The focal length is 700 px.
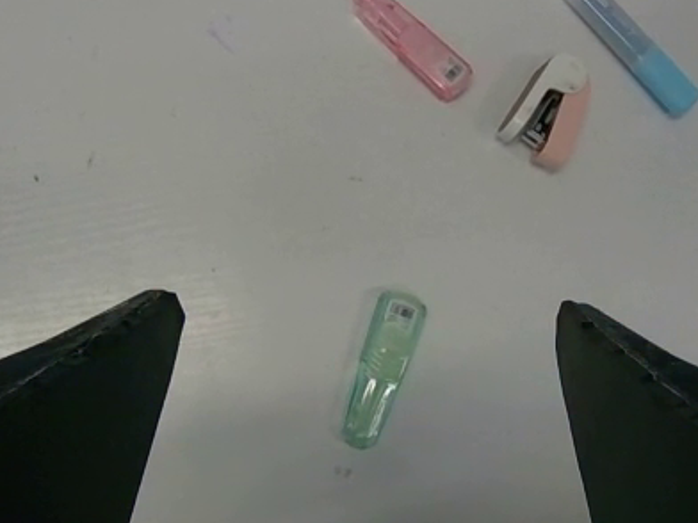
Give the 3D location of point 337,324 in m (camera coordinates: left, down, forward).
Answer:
(0.006, 0.034, 0.384)

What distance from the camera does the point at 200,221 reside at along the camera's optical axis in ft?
1.246

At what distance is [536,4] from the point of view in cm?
44.0

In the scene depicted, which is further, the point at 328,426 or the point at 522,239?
the point at 522,239

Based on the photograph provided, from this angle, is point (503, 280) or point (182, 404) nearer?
point (182, 404)

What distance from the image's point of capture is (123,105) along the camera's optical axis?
38.3cm

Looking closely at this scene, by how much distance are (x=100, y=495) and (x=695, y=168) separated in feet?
1.417

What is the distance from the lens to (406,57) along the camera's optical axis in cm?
40.8

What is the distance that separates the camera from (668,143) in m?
0.441

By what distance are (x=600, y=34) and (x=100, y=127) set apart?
1.019ft

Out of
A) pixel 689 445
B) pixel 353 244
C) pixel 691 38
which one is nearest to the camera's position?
pixel 689 445

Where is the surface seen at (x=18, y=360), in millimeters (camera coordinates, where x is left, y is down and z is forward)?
(49, 15, 108)

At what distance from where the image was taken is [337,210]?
394 mm

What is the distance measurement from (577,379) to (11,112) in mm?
341

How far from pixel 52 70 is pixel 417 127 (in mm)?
203

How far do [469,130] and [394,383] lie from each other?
0.157 meters

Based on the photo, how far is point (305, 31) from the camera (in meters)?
0.408

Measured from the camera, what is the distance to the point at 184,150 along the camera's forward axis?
384 mm

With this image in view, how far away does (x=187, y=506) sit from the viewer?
35.6cm

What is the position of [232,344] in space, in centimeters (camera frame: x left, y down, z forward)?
(6.0, 4.3, 37.3)

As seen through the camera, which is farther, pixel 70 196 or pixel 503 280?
pixel 503 280

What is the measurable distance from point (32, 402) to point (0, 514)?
14mm

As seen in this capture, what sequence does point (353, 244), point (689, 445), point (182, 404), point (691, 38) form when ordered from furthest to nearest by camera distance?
point (691, 38) → point (353, 244) → point (182, 404) → point (689, 445)
